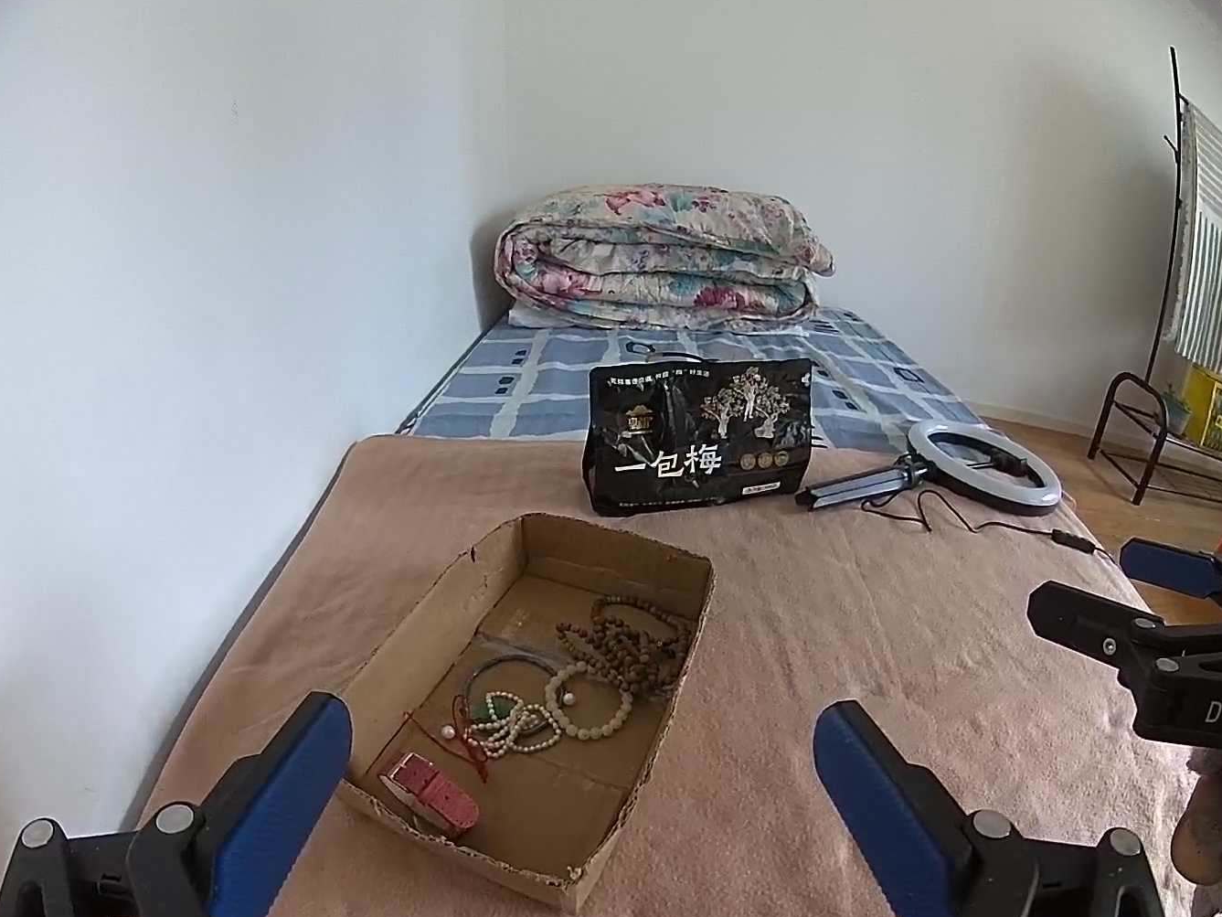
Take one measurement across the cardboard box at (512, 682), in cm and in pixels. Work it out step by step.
True size ≈ 18.5 cm
Edges: (394, 631), (659, 746)
Size in pixels = √((659 - 394)² + (746 - 631)²) = 289 px
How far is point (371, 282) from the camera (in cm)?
66.6
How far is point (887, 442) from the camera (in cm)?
73.3
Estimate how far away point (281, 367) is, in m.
0.493
